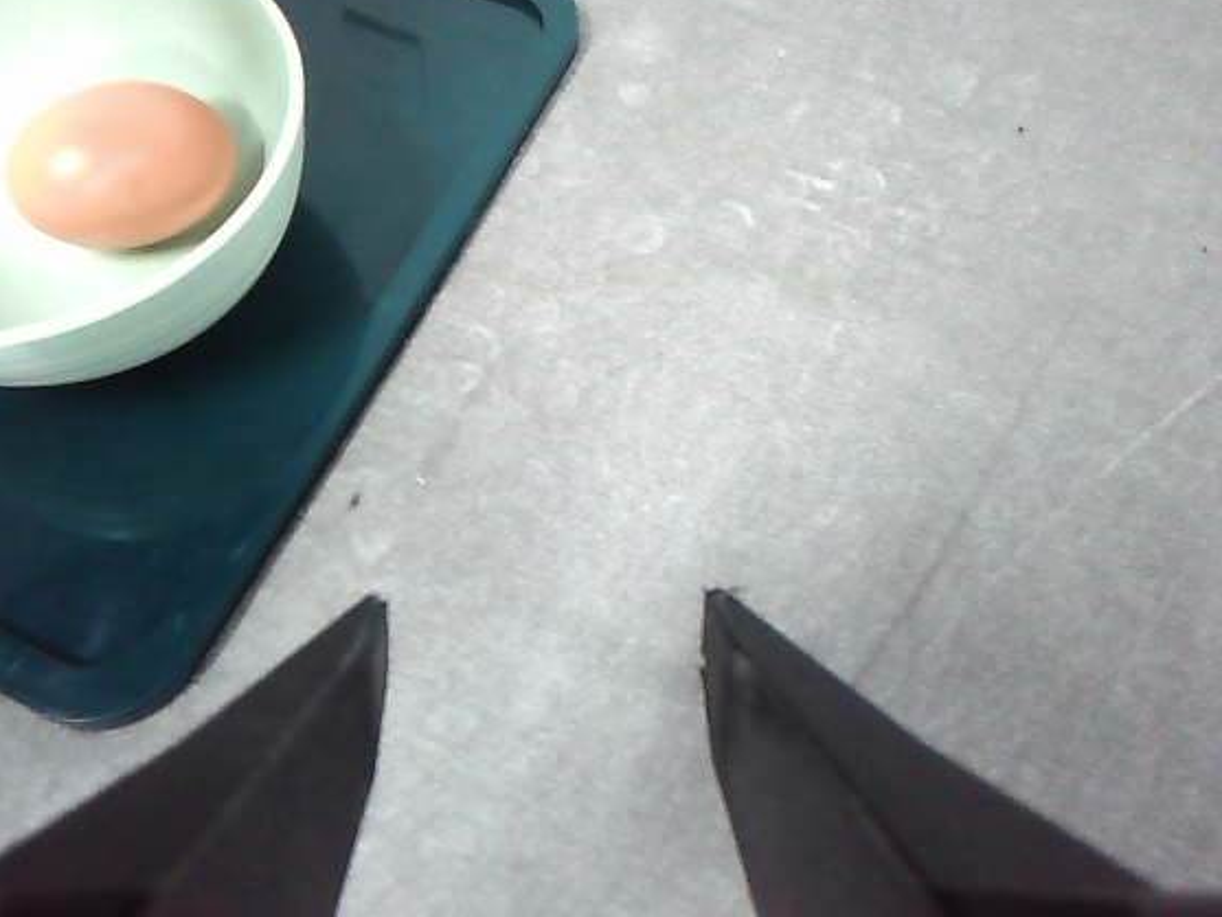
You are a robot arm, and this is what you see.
For the dark tray at (62, 538) to reach the location of the egg at (123, 161), what distances along the camera's left/right, up/down and forward/back are needed? Measure in centimeters. -> 1.2 cm to the right, then 9.6 cm up, then 0.9 cm forward
Would the egg be narrow enough for fingers opened to 2.7 cm? -> no
